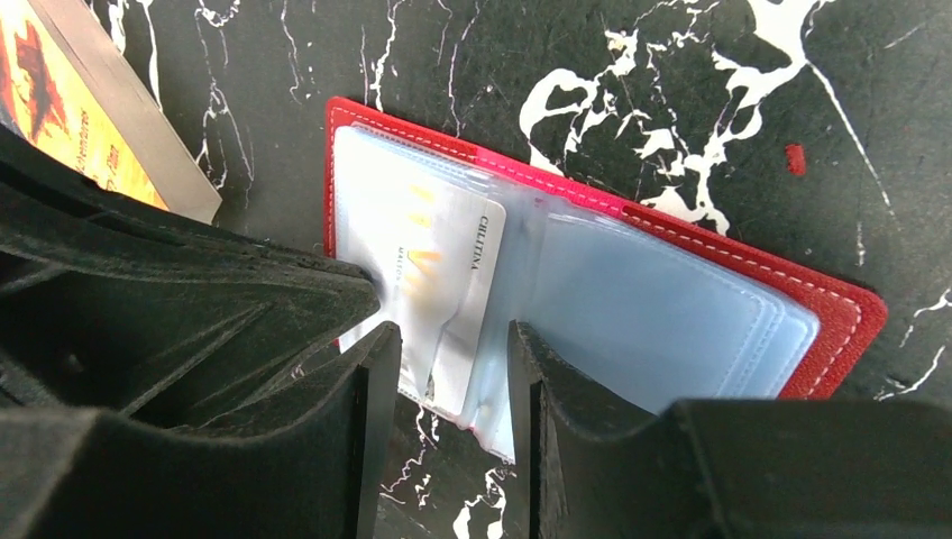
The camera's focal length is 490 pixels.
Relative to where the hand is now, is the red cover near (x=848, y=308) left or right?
Right.
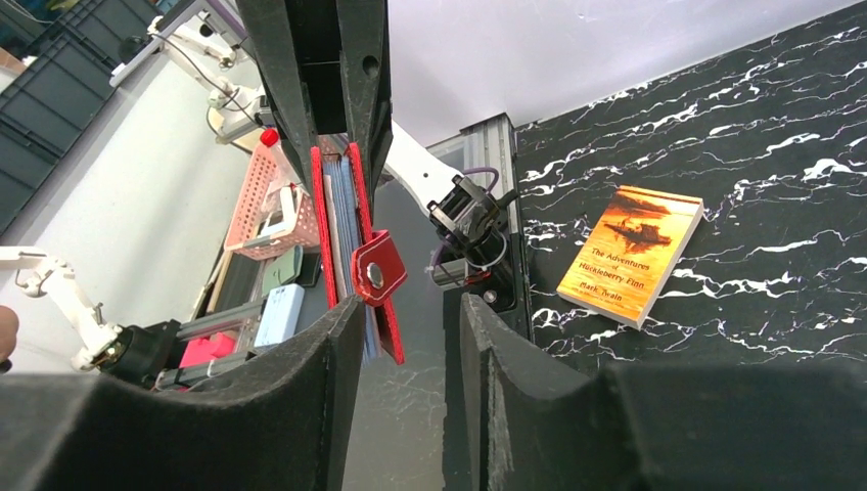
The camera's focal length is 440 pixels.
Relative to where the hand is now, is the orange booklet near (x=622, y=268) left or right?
Right.
